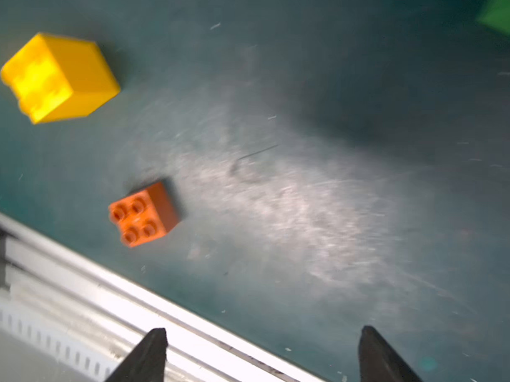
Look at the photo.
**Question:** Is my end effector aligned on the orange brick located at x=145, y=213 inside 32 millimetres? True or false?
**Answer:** false

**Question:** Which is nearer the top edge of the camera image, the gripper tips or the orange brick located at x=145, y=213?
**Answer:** the orange brick located at x=145, y=213

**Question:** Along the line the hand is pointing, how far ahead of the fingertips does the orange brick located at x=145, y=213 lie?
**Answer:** approximately 99 millimetres

